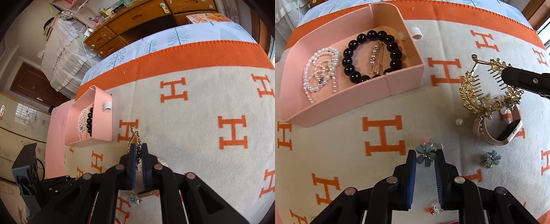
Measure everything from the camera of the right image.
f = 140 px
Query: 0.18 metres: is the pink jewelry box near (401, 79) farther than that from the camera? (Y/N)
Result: N
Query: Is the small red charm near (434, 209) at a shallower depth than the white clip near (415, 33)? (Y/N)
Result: Y
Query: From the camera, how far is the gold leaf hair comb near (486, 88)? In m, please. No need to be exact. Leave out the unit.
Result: 0.17
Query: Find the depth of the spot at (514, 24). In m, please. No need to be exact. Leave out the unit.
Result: 0.22
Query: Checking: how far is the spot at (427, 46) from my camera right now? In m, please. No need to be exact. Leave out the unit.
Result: 0.18
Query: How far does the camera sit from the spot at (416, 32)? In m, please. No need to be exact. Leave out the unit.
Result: 0.15
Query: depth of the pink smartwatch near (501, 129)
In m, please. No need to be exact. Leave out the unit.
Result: 0.15
